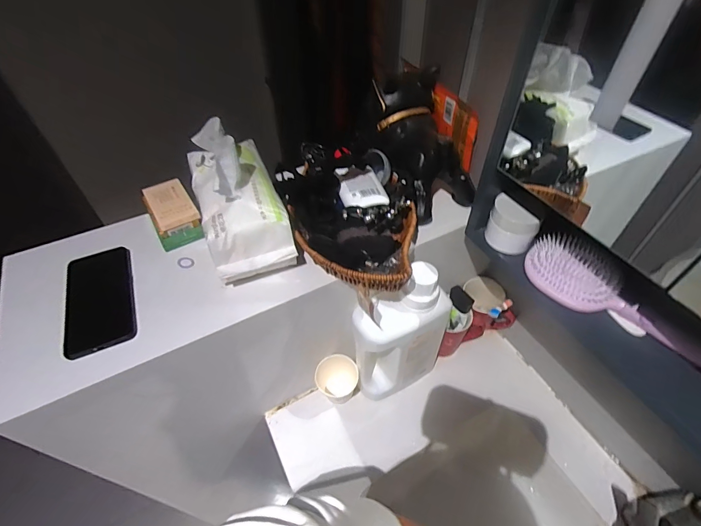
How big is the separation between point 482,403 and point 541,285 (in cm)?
33.0

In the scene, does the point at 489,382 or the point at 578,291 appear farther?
the point at 489,382

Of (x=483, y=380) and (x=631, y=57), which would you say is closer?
(x=631, y=57)

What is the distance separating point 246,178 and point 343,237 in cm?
15.4

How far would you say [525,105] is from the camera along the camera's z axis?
0.606 metres

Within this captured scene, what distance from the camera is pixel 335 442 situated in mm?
669

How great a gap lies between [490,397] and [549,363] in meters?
0.146

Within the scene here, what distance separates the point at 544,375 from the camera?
0.723 m

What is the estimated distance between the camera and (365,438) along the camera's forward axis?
0.667 meters

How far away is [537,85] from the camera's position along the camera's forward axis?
68.0 centimetres

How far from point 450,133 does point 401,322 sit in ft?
1.064

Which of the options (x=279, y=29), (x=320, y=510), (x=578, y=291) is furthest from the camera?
(x=279, y=29)

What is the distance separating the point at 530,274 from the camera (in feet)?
1.544

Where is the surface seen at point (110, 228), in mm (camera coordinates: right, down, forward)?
(-379, -54, 594)

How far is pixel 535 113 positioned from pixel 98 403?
0.781 meters

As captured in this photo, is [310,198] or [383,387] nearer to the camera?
[310,198]

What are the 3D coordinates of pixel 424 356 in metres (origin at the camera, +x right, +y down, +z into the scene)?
(0.134, 0.167, 0.646)

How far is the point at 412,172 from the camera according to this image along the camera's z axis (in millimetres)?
577

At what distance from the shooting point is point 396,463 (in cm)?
63.8

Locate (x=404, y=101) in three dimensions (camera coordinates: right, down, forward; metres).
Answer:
(0.087, -0.255, 0.582)

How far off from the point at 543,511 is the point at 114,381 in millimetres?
751

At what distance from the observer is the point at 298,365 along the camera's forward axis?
0.658m

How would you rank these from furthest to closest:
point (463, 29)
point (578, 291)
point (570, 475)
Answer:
point (570, 475) → point (463, 29) → point (578, 291)
